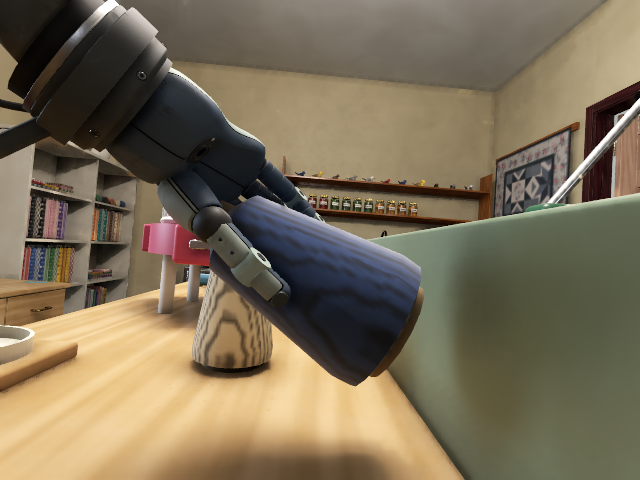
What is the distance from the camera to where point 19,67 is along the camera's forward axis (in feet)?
0.40

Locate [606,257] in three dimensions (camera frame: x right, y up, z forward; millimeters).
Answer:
(100, -6, 119)

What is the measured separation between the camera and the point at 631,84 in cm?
193.7

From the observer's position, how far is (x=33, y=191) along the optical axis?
2.11 m

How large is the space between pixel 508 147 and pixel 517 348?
11.369 feet

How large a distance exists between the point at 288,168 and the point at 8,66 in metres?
2.02

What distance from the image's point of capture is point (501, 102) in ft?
10.72

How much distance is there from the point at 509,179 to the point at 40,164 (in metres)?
3.65

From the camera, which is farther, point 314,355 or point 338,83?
point 338,83

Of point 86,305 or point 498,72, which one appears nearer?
point 86,305

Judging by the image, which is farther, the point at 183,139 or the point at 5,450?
the point at 5,450

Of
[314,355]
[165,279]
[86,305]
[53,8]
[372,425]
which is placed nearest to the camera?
[53,8]

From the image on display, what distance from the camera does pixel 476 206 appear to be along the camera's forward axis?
10.948 ft

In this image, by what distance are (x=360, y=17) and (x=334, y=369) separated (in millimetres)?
2845

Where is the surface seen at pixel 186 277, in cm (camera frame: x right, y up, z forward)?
(-100.5, -28.2, 256.8)

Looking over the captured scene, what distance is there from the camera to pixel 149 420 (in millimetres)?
232

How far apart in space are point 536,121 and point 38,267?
12.190 feet

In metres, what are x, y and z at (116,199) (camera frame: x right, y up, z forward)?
(-1.862, 0.371, 3.122)

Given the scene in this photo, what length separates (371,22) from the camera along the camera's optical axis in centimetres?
250.7

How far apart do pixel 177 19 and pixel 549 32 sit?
277.6 centimetres

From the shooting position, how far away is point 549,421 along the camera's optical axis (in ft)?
0.46

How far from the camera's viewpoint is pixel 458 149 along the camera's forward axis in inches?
131.73

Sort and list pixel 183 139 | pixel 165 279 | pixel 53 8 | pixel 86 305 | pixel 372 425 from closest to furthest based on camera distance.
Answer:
pixel 53 8, pixel 183 139, pixel 372 425, pixel 165 279, pixel 86 305
